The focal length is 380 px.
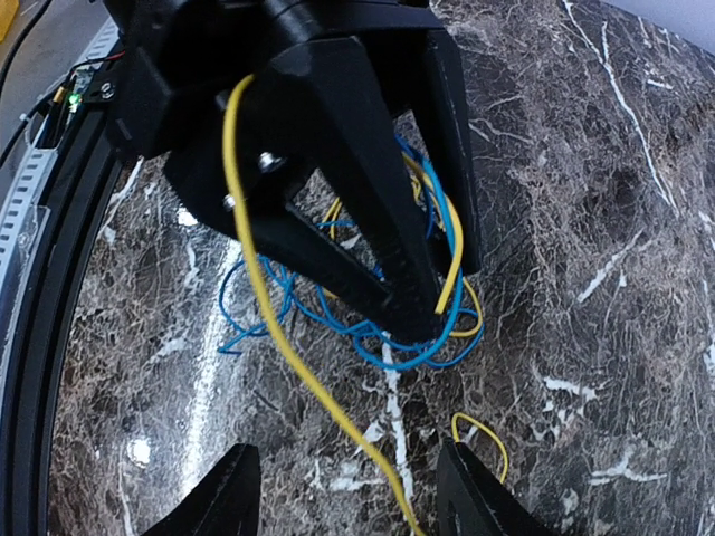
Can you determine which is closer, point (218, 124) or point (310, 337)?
point (218, 124)

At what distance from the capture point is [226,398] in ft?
0.642

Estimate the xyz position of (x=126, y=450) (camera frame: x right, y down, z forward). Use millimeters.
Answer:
(-132, 109, 186)

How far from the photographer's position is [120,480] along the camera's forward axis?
0.591 ft

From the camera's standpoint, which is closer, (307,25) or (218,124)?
(307,25)

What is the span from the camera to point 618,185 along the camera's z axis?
0.751ft

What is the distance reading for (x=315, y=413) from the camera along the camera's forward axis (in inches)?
7.60

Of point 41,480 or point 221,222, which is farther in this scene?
point 41,480

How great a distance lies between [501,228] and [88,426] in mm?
287

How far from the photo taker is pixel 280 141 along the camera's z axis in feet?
0.258

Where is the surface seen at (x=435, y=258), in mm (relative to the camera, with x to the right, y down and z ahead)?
(28, -3, 119)

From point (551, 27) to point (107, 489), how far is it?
20.24 inches

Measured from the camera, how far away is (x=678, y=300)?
20.3 cm

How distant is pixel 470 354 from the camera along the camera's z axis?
200 mm

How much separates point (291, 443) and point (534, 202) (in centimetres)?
20.7

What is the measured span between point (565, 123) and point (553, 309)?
0.147 metres

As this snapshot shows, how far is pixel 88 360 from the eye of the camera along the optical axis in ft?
0.663

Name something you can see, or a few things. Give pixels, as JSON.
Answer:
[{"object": "long yellow cable", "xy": [286, 351]}]
